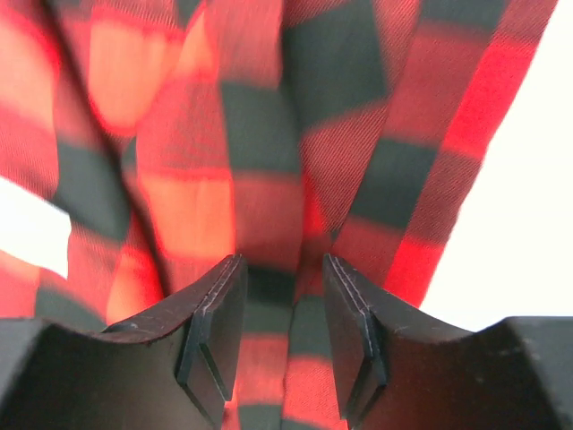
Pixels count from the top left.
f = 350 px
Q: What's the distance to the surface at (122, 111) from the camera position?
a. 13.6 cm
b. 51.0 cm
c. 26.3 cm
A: a.
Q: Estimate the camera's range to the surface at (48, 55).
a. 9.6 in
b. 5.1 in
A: b.
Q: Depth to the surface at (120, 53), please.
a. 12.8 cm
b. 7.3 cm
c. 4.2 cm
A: a.
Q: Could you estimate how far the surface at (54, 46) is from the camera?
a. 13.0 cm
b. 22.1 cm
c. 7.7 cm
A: a.
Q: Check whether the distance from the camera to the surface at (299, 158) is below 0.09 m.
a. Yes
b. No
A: b.
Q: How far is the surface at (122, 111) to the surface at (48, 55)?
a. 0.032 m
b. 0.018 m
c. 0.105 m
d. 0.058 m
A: a.
